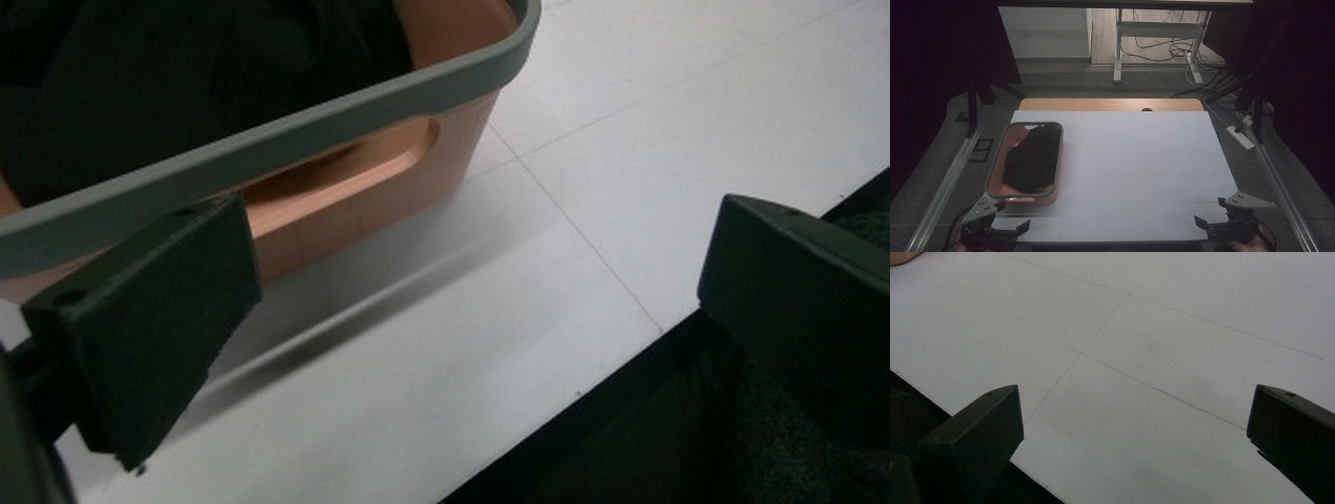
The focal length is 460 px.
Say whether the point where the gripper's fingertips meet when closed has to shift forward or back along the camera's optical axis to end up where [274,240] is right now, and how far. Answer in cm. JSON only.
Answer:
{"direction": "forward", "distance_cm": 4.1}

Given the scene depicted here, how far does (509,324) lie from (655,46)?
222 millimetres

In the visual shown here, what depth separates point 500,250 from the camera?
20.5 cm

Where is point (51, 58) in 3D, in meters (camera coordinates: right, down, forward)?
(-0.154, -0.076, 0.177)

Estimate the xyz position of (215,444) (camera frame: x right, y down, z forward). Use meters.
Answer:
(-0.078, 0.065, 0.153)

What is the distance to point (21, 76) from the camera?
17.8cm

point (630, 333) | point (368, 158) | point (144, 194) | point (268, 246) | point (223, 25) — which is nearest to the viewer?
point (144, 194)

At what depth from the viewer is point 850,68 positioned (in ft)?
1.026

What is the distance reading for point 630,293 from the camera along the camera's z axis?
203mm

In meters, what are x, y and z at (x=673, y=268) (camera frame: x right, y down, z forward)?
(0.107, 0.007, 0.213)

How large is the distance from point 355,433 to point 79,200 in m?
0.110

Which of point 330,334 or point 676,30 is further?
point 676,30

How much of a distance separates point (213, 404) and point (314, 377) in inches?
1.38

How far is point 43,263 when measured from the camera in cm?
9.7

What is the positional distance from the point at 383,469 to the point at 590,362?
0.298ft

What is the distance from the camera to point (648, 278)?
0.208 metres

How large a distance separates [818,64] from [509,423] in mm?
331

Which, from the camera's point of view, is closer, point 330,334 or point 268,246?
point 268,246

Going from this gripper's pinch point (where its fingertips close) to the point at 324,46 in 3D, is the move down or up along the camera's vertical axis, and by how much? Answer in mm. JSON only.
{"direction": "up", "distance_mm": 71}

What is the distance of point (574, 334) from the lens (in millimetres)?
190

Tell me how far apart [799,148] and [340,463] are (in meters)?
0.299

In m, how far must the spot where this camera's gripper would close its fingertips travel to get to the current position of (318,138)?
0.045

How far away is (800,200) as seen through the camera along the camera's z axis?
24.6 cm

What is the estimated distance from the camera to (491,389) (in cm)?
17.5

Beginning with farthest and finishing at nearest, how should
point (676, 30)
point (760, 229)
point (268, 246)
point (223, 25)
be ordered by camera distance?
point (676, 30) > point (223, 25) > point (268, 246) > point (760, 229)

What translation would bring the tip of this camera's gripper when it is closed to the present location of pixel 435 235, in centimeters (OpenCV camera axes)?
(-0.9, -0.3, 9.6)
